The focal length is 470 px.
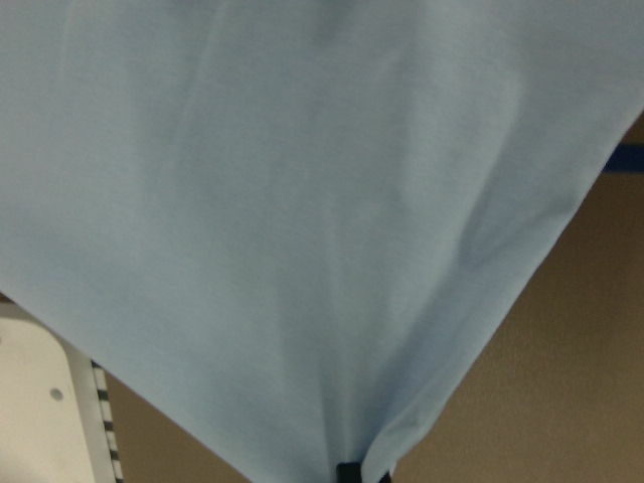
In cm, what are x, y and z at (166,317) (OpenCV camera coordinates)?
(-6.5, 3.2, 19.3)

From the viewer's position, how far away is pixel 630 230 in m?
0.166

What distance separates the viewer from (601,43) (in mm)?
152

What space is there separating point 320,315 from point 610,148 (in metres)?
0.117

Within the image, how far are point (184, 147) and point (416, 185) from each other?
9.3 cm

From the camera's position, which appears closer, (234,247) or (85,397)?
(234,247)

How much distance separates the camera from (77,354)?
0.233 meters

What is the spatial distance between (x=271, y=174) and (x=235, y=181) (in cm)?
1.5

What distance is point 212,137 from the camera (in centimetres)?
18.3

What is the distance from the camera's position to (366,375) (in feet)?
0.557

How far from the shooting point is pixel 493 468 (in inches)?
8.16

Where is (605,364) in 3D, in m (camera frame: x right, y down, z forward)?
(0.111, 0.049, 0.183)

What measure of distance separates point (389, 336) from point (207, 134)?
0.105 meters

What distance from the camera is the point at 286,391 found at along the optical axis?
178 millimetres

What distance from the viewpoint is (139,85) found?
0.181 metres

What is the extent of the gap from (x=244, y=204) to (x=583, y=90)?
128 millimetres

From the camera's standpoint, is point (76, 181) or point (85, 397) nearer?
point (76, 181)

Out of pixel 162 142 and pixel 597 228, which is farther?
pixel 162 142

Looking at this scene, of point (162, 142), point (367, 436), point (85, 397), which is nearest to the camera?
point (367, 436)

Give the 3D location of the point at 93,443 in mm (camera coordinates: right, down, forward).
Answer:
(-124, 110, 250)

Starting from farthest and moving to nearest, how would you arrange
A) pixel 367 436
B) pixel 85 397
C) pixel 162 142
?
pixel 85 397, pixel 162 142, pixel 367 436

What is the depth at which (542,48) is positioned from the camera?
15.6 centimetres

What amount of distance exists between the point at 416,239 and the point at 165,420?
0.155 meters
